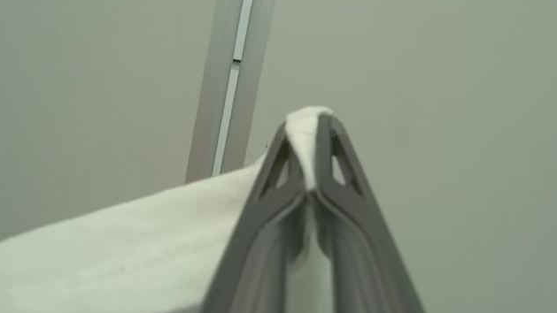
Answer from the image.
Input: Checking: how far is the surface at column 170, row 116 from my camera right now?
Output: 658 millimetres or so.
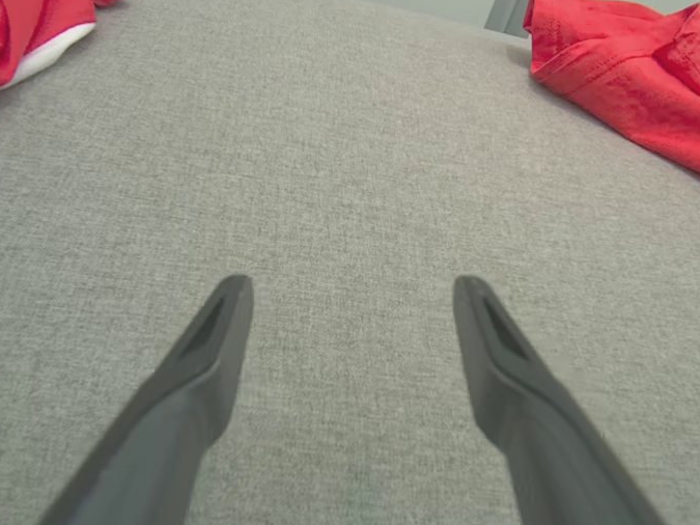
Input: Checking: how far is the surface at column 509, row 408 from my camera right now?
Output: 78 millimetres or so.
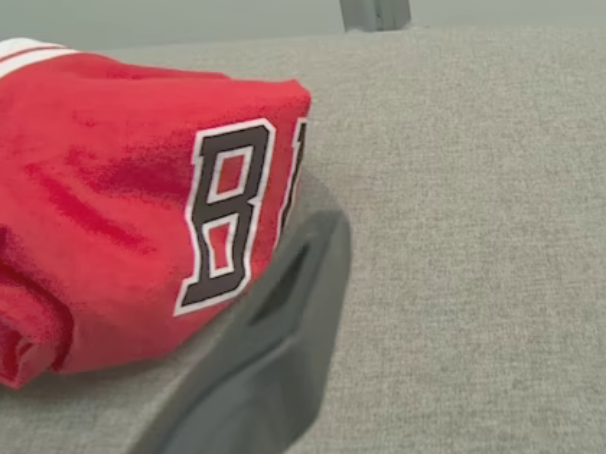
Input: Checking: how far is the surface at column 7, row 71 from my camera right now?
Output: 257 millimetres or so.
